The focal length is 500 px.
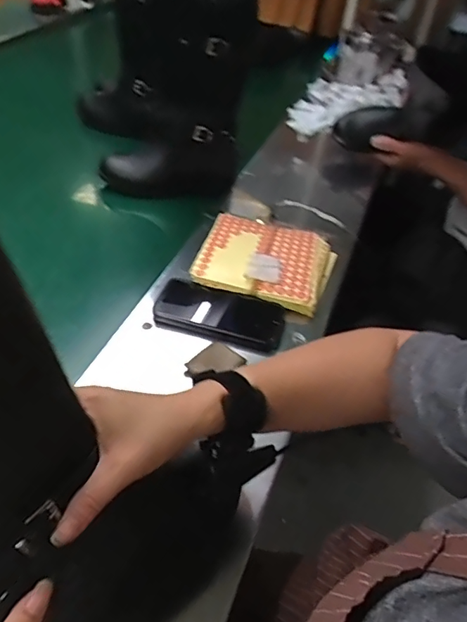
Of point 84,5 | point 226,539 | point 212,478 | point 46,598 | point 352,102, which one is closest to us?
point 46,598

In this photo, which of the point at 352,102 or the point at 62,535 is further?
the point at 352,102

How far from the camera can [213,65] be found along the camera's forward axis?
0.765 metres

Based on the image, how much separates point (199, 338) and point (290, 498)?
356mm

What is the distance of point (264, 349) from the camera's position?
2.077ft

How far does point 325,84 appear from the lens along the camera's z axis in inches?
51.16

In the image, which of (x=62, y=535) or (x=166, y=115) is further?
(x=166, y=115)

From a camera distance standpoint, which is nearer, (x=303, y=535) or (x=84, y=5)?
(x=303, y=535)

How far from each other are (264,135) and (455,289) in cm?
53.7

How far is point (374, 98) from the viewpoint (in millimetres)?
1285

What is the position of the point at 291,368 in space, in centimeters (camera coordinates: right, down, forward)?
(4.9, 4.8, 41.8)

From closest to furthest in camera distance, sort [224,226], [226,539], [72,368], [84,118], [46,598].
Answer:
[46,598] < [226,539] < [72,368] < [224,226] < [84,118]

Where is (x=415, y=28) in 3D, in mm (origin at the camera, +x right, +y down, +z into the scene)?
(481, -748, 1336)

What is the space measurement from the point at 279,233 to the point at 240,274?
0.135 m

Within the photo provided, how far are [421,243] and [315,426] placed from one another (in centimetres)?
78.6

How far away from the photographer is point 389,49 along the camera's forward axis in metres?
1.346

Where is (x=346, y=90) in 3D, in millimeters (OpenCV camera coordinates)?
(285, -556, 1267)

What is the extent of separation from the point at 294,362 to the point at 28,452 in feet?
0.718

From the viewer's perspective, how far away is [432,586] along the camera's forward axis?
258 millimetres

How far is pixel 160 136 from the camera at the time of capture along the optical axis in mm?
975

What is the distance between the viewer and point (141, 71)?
95.6cm

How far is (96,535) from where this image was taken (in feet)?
1.456

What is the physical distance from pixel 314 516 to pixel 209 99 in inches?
28.00
